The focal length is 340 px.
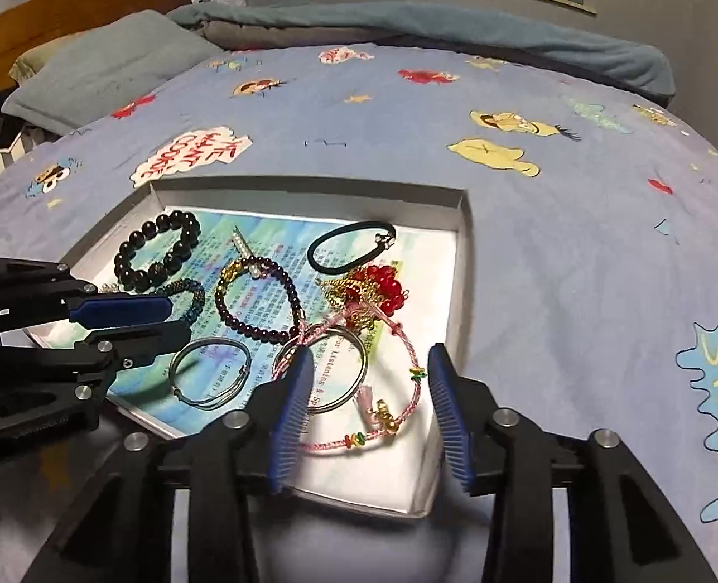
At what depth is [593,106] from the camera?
0.487m

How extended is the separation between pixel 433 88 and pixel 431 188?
0.419 m

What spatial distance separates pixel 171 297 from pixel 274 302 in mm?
80

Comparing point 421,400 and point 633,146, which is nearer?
point 421,400

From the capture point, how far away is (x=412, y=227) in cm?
23.5

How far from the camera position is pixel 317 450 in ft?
0.449

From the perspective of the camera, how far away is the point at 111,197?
0.320 m

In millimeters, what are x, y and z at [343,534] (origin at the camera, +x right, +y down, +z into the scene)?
(-6, 96, 110)

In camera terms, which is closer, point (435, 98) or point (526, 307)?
point (526, 307)

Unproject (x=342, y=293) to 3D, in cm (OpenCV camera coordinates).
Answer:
(-1.0, 0.1, 19.9)

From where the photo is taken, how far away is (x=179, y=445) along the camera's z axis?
0.074m

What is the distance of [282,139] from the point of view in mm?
374

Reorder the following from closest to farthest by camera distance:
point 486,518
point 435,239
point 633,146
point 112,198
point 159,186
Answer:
point 486,518, point 435,239, point 159,186, point 112,198, point 633,146

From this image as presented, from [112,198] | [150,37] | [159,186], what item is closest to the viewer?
[159,186]

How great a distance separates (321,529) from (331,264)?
155 millimetres

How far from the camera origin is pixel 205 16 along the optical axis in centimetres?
89.3

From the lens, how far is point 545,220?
239 mm

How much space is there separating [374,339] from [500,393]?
0.070m

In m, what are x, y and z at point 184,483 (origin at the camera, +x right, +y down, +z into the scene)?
(-0.042, 0.047, 0.066)

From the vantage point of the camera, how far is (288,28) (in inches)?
34.11

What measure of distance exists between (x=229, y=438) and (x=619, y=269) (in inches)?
10.19

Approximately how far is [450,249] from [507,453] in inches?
6.49

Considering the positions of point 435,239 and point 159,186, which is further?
point 159,186
